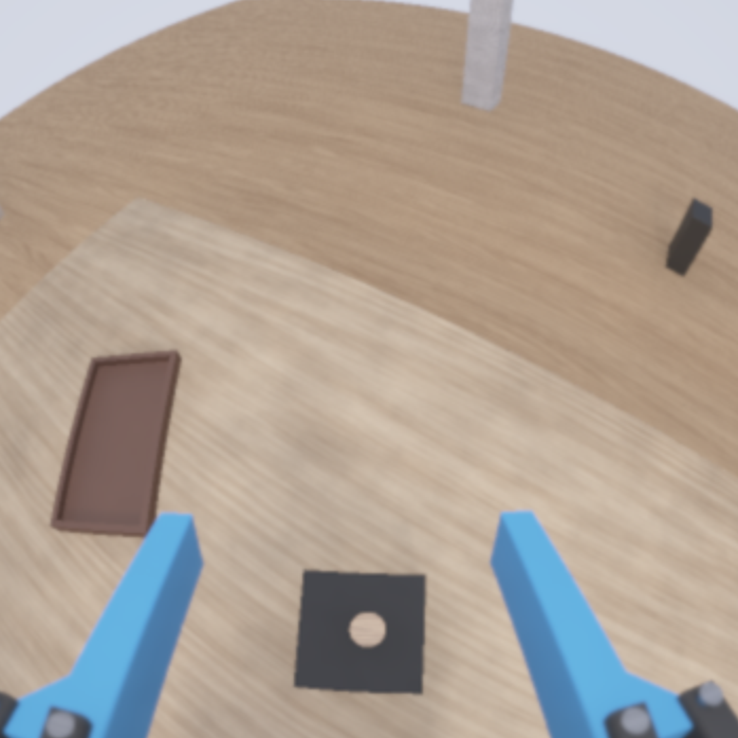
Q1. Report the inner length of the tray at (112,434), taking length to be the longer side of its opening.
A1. Roughly 5.9 inches.

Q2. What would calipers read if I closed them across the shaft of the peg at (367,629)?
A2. Roughly 0.7 inches.

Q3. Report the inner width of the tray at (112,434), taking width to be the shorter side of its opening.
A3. Roughly 3.1 inches.

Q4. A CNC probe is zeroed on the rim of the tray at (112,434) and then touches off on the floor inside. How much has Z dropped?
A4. Roughly 0.3 inches.

